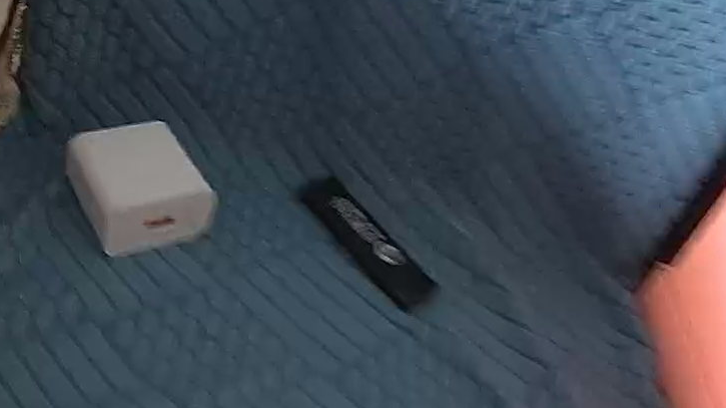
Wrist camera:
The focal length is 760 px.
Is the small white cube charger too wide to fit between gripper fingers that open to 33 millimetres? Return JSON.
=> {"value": true}
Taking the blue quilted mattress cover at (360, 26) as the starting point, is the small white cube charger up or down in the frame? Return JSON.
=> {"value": "down"}
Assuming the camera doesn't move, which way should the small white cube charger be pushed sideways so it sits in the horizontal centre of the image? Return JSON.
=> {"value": "right"}
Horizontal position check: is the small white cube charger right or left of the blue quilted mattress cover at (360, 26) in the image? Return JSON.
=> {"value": "left"}
